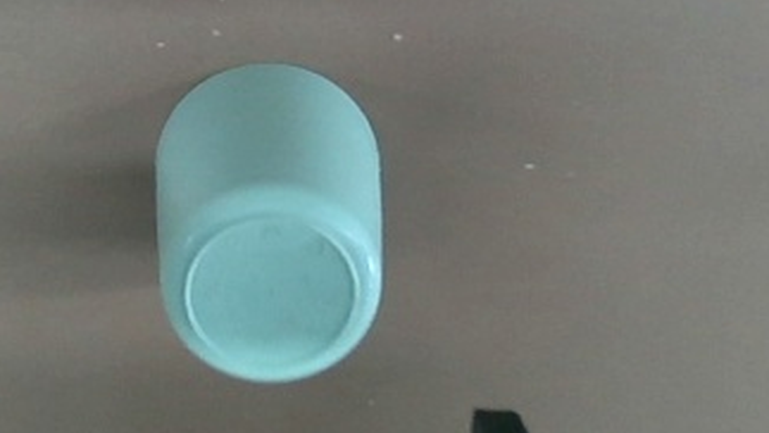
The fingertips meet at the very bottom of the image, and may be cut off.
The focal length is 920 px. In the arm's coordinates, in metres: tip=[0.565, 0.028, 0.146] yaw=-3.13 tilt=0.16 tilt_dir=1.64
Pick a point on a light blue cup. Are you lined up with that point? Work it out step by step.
Light blue cup: pixel (267, 146)
Going straight down, the gripper lands at: (220, 263)
Offset right in the image ≈ 0.012 m
Offset up in the image ≈ 0.020 m
Image right, in the arm's axes = (cos(yaw), sin(yaw)) = (cos(-3.13), sin(-3.13)) = (-1.000, -0.012)
Image up, in the arm's axes = (-sin(yaw), cos(yaw)) = (0.012, -1.000)
Move = offset right × image right + offset up × image up = 0.012 × (-1.000, -0.012) + 0.020 × (0.012, -1.000) = (-0.012, -0.020) m
Goal = tip + move = (0.565, 0.028) + (-0.012, -0.020) = (0.553, 0.008) m
Length of the move = √((-0.012)² + (-0.020)²) = 0.023 m
Lined up (within 0.02 m)? 0.023 ≥ 0.02, so no
